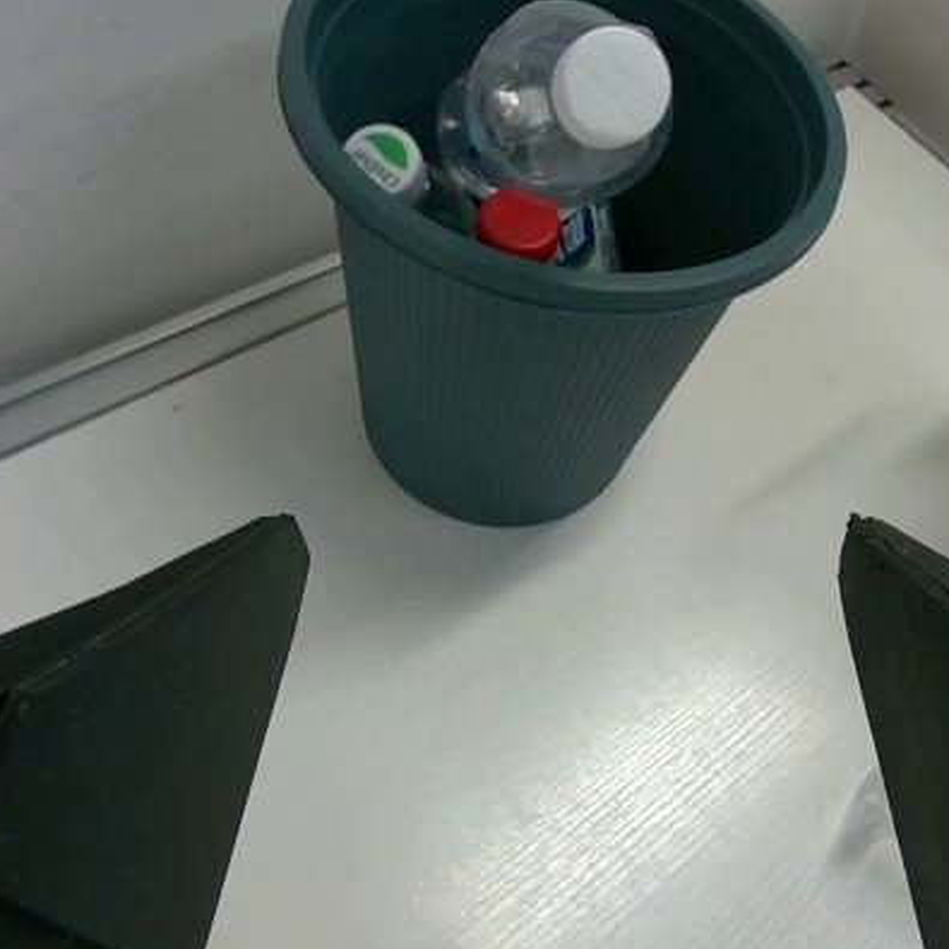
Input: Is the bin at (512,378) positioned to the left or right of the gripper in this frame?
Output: left
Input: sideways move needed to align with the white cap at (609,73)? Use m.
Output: 0.009m to the right
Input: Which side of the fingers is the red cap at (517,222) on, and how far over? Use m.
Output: 0.024m to the left
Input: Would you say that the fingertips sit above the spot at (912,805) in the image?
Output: yes
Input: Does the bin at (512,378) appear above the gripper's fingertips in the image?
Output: yes
